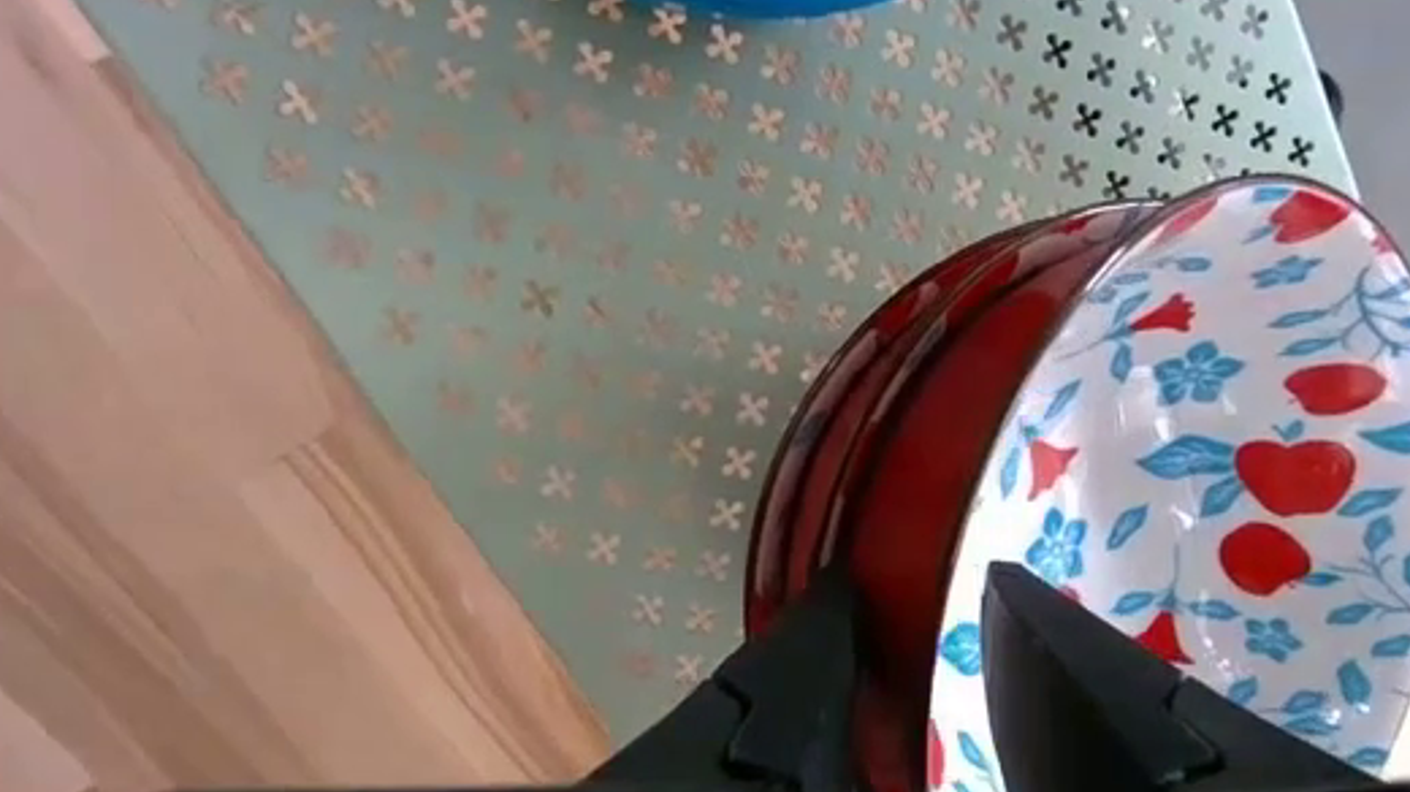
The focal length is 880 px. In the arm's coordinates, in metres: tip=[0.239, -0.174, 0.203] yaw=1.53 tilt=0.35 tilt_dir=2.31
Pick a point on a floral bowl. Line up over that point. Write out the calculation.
Floral bowl: pixel (1216, 478)
Where the gripper would land: (793, 492)
Error right in the picture ≈ 0.065 m
Error up in the picture ≈ 0.008 m
Picture right, in the arm's axes = (cos(yaw), sin(yaw)) = (cos(1.53), sin(1.53)) = (0.041, 0.999)
Picture up, in the arm's axes = (-sin(yaw), cos(yaw)) = (-0.999, 0.041)
Move = error right × picture right + error up × picture up = 0.065 × (0.041, 0.999) + 0.008 × (-0.999, 0.041) = (-0.005, 0.065) m
New position = tip + move = (0.239, -0.174) + (-0.005, 0.065) = (0.234, -0.109) m
Distance to move = √((-0.005)² + 0.065²) = 0.065 m
Lined up before moving (within 0.02 m)? 0.065 ≥ 0.02, so no
